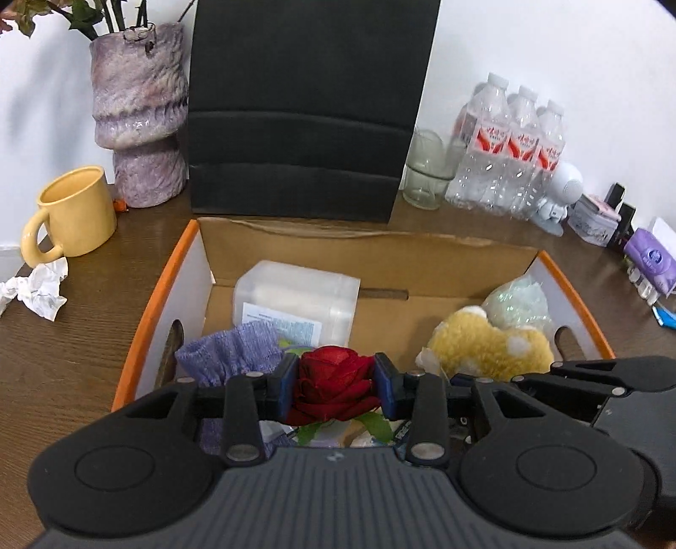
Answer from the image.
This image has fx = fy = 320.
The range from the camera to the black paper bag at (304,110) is 30.4 centimetres.
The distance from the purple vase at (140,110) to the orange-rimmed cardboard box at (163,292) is 25.1 centimetres.
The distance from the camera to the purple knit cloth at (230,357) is 17.6 centimetres.
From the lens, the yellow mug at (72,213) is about 24.6 centimetres away.
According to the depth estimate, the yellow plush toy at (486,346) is 20.1 centimetres from the camera.
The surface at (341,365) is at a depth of 13.8 centimetres.
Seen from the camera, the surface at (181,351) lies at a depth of 16.3 centimetres.
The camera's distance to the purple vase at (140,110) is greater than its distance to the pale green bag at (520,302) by 4.2 centimetres.
